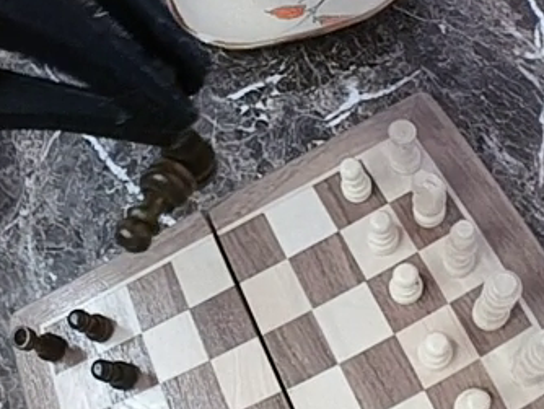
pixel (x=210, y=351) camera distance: 0.277 metres.
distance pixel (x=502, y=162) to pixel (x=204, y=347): 0.196 metres.
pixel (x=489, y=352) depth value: 0.243 metres.
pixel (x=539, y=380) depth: 0.230 metres.
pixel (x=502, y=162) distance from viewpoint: 0.306 metres.
